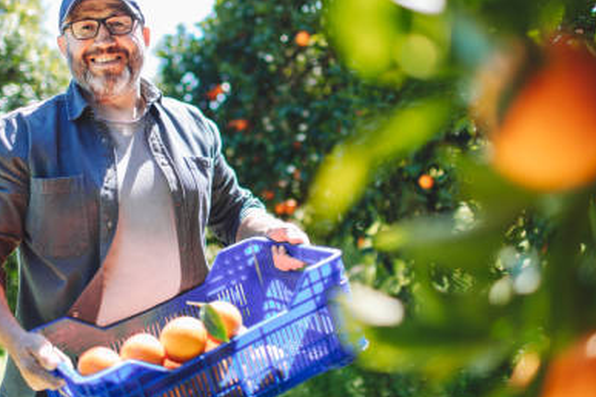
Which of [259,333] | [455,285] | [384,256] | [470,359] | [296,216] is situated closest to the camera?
[470,359]

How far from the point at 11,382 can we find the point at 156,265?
511 millimetres

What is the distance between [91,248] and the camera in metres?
1.92

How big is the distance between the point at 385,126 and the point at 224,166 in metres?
1.98

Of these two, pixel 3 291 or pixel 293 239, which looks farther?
pixel 293 239

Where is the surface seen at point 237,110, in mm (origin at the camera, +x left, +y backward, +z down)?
(372, -4169, -547)

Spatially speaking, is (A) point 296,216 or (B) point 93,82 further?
(A) point 296,216

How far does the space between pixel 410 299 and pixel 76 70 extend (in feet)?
5.57

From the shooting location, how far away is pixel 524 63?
37 cm

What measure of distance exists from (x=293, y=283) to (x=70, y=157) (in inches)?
31.7

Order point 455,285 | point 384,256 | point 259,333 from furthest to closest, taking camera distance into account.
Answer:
point 384,256, point 259,333, point 455,285

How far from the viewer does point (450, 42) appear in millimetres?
366

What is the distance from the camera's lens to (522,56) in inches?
14.5

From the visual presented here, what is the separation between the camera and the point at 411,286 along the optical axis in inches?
105

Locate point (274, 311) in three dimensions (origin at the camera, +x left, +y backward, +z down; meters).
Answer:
(0.08, -2.36, 0.39)

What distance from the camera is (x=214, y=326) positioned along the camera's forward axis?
5.76 ft

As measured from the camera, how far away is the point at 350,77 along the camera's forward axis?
12.0 feet

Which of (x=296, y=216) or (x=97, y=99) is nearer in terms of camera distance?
(x=97, y=99)

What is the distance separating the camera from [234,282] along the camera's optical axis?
2343mm

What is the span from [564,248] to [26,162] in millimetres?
1737

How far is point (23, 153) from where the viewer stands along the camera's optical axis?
186 centimetres

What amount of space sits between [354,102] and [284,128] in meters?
0.82

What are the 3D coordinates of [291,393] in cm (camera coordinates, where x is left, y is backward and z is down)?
(4, -440, 123)
